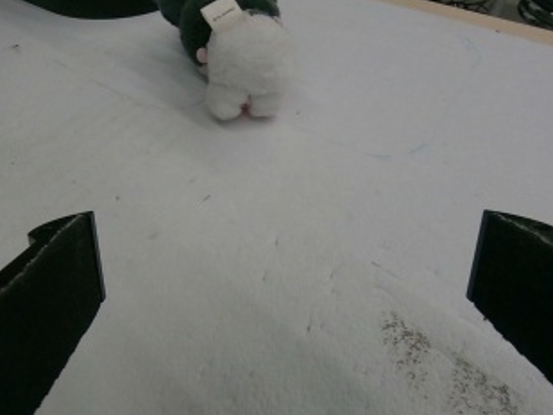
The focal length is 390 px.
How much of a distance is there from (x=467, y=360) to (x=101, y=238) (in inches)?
6.20

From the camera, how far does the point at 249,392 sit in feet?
0.439

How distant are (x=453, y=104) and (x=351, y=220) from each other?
0.411 ft

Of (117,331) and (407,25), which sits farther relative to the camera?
(407,25)

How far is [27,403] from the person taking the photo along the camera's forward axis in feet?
0.200

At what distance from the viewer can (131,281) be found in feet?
0.519

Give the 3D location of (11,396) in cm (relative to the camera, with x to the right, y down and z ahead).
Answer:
(-4.2, 3.0, 5.7)

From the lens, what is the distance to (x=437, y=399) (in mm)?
138

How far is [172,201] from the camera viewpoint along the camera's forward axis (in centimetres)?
18.9

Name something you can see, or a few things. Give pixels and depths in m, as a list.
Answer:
- plush toy (246, 45): 0.198 m

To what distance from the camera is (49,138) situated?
8.45 inches

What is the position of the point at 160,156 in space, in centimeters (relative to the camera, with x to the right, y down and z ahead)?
(-6.4, -2.8, 20.9)

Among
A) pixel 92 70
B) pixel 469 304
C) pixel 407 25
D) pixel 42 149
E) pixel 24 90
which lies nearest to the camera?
pixel 469 304

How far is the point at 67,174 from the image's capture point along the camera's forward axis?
196mm

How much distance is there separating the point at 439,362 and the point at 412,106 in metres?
0.162

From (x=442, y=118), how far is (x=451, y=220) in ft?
0.271

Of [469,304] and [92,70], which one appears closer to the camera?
[469,304]

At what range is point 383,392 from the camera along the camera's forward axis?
0.138 meters
